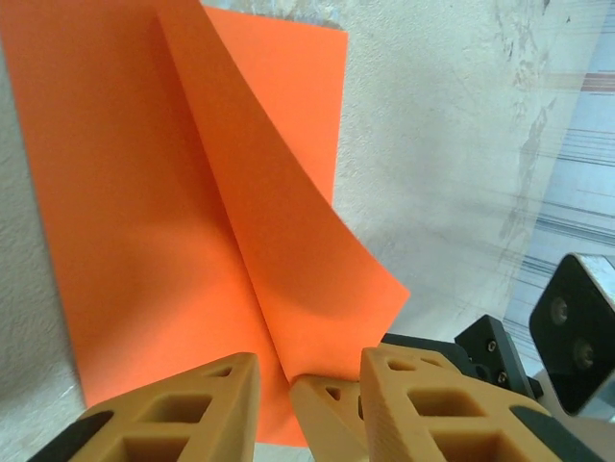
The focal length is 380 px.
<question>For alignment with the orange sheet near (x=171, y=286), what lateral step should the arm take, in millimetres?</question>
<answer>38 millimetres left</answer>
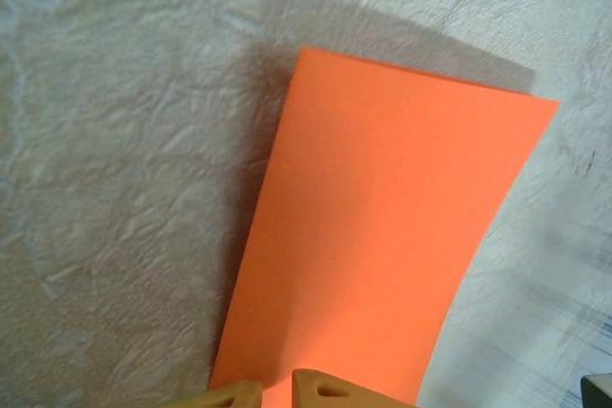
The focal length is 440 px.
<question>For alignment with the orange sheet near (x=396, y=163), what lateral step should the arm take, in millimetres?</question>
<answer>26 millimetres right</answer>
